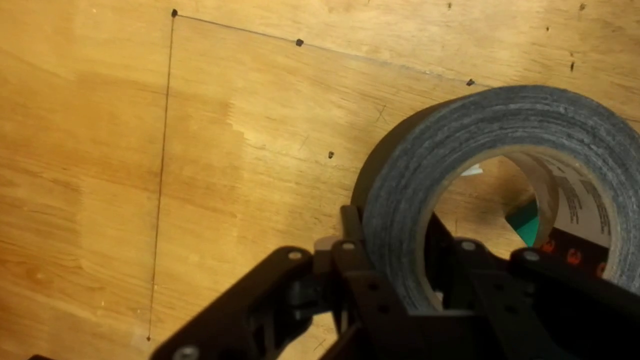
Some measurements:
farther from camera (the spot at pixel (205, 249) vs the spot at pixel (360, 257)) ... The spot at pixel (205, 249)
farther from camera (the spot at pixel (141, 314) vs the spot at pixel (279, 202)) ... The spot at pixel (141, 314)
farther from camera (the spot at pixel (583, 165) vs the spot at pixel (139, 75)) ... The spot at pixel (139, 75)
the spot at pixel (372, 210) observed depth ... 13 cm
